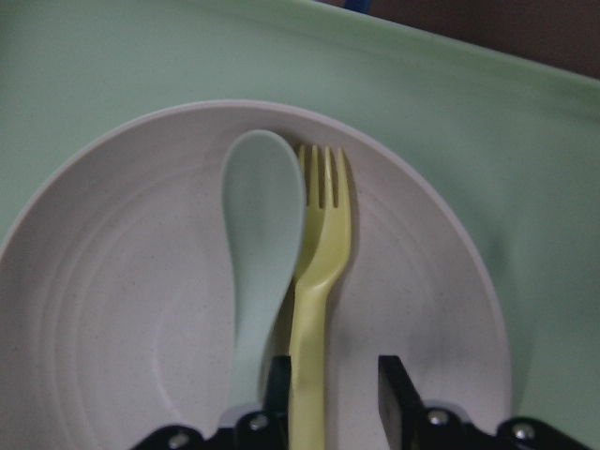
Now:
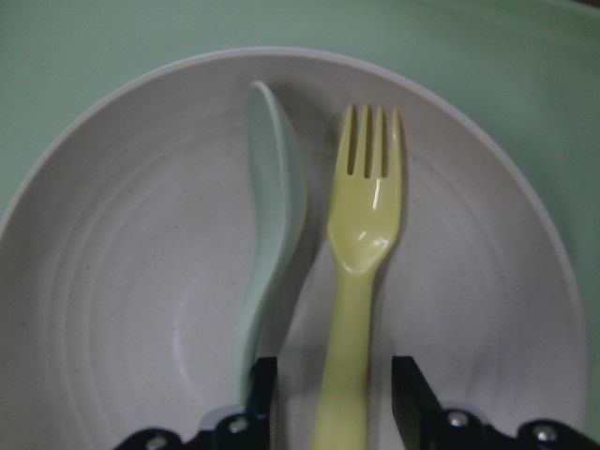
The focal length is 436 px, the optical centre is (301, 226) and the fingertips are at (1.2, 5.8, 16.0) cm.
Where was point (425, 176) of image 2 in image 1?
[371, 207]
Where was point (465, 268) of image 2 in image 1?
[408, 286]
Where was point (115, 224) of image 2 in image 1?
[98, 256]
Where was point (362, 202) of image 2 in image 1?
[315, 228]
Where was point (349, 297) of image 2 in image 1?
[306, 315]
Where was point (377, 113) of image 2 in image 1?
[325, 152]
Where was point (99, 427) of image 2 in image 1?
[87, 443]
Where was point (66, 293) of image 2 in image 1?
[54, 320]
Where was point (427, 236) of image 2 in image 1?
[375, 258]
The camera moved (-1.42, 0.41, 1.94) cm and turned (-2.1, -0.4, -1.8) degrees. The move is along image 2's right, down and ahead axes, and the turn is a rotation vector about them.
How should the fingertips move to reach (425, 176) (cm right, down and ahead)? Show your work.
In image 1: (371, 207)
Lens distortion: small
Corrected for the turn = (371, 207) rotated by (2.1, 0.4, 1.8) degrees = (375, 193)
Parallax in x = 375 - 425 = -50 px
Pixels from centre = 375 - 301 = 74 px
Depth = (focal length × move right - pixels from centre × move ahead) / parallax = (436 × (-1.42) - 74 × 1.94) / (-50) = (-619.12 - 143.56) / (-50) = -762.68 / (-50) = 15.3 cm
Right of the camera = (x - centre x) × depth / focal length = (425 - 301) × 15.3 / 436 = 4.4 cm
Down from the camera = (y - centre y) × depth / focal length = (176 - 226) × 15.3 / 436 = -1.8 cm
Offset = (right, down, depth) - fingertips = (4.4, -1.8, 15.3) - (1.2, 5.8, 16.0) = (3.2, -7.6, -0.7) cm
Between the fingers? no
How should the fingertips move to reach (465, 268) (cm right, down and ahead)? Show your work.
In image 1: (408, 286)
Lens distortion: small
Corrected for the turn = (408, 286) rotated by (2.1, 0.4, 1.8) degrees = (409, 273)
Parallax in x = 409 - 465 = -56 px
Pixels from centre = 409 - 301 = 108 px
Depth = (focal length × move right - pixels from centre × move ahead) / parallax = (436 × (-1.42) - 108 × 1.94) / (-56) = (-619.12 - 209.52) / (-56) = -828.64 / (-56) = 14.8 cm
Right of the camera = (x - centre x) × depth / focal length = (465 - 301) × 14.8 / 436 = 5.6 cm
Down from the camera = (y - centre y) × depth / focal length = (268 - 226) × 14.8 / 436 = 1.4 cm
Offset = (right, down, depth) - fingertips = (5.6, 1.4, 14.8) - (1.2, 5.8, 16.0) = (4.4, -4.4, -1.2) cm
Between the fingers? no
